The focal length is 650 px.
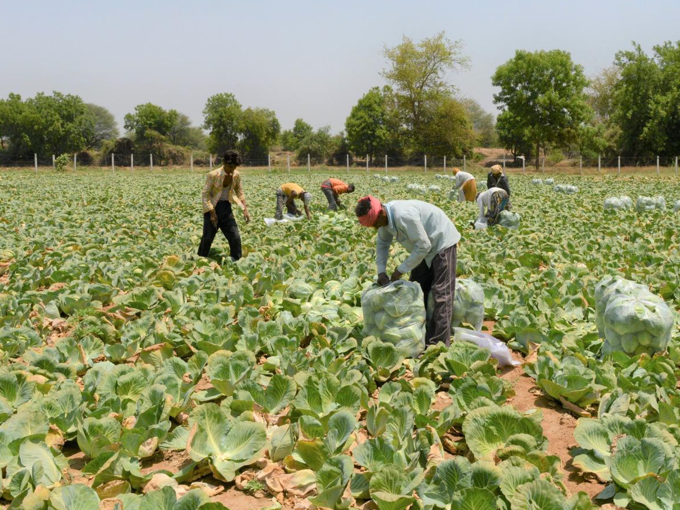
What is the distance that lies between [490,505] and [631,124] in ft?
158

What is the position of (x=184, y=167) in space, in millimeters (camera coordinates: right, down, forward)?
(-10962, -6191, 47051)

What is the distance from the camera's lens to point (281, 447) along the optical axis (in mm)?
3526

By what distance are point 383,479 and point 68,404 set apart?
77.9 inches

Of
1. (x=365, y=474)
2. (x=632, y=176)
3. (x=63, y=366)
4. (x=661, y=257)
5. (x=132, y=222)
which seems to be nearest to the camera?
(x=365, y=474)

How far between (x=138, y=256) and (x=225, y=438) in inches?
231

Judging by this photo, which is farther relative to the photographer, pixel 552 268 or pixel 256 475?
pixel 552 268

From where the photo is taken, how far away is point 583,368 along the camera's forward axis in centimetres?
426

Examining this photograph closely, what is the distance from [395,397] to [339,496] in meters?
1.00

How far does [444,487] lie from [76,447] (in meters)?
2.15

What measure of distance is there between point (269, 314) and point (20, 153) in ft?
214

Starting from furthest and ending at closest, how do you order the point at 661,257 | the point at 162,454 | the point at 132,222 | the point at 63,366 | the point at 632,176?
the point at 632,176
the point at 132,222
the point at 661,257
the point at 63,366
the point at 162,454

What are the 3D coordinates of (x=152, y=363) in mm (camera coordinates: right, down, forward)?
(-1379, 805, 4935)

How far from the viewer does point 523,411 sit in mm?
4167

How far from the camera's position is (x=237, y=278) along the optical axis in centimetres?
746

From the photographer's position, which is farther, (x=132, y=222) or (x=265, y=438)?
(x=132, y=222)

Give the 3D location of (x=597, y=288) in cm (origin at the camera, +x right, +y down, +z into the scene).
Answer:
(218, 28, 542)

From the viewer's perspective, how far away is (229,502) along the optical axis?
3258 mm

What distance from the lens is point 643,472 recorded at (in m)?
2.98

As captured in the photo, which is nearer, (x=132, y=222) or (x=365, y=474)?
(x=365, y=474)

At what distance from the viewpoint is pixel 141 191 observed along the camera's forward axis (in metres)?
22.0

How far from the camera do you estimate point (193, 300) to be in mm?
6471

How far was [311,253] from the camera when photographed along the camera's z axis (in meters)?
9.12
